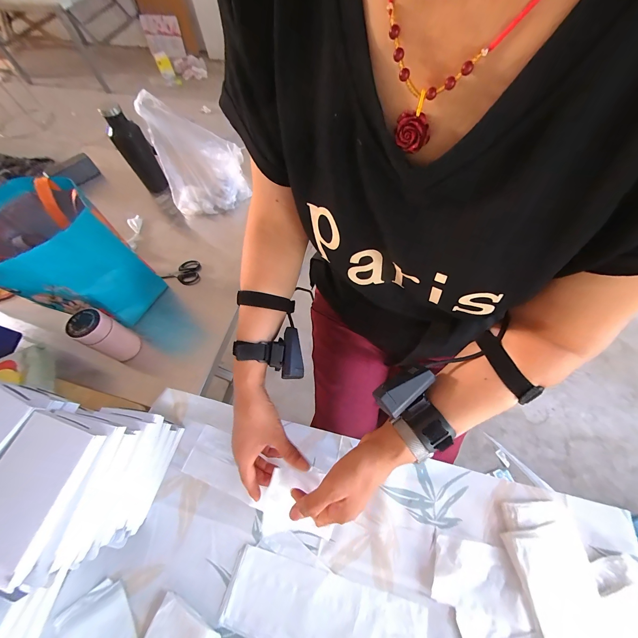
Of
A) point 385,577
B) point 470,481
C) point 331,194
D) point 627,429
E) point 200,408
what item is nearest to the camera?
point 331,194

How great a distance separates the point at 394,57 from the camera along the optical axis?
154 millimetres

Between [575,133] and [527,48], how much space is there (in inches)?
2.02

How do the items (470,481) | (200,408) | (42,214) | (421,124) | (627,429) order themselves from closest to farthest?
(421,124) → (470,481) → (200,408) → (42,214) → (627,429)

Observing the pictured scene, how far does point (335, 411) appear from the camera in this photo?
467mm

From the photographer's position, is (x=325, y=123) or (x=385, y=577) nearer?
(x=325, y=123)

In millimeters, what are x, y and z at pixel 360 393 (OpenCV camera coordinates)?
(73, 130, 478)

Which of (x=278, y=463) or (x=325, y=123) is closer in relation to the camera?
(x=325, y=123)

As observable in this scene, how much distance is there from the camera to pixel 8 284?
17.94 inches

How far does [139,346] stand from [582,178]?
28.98 inches

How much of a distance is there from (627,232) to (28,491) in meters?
0.598

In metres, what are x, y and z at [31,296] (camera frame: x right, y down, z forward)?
(-0.520, -0.040, 0.492)

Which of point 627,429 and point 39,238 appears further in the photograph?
point 627,429

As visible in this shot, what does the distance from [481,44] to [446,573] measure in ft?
1.781

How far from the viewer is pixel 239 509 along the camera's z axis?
42.0 cm

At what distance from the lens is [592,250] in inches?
7.40

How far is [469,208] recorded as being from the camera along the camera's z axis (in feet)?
0.645

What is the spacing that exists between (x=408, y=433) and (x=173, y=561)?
0.385 metres

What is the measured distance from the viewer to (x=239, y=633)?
14.00 inches

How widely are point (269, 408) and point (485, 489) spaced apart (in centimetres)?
35.7

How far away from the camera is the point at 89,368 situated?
0.642 metres

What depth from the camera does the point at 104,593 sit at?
0.383 metres

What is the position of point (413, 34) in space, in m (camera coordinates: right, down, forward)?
(0.051, -0.153, 0.146)
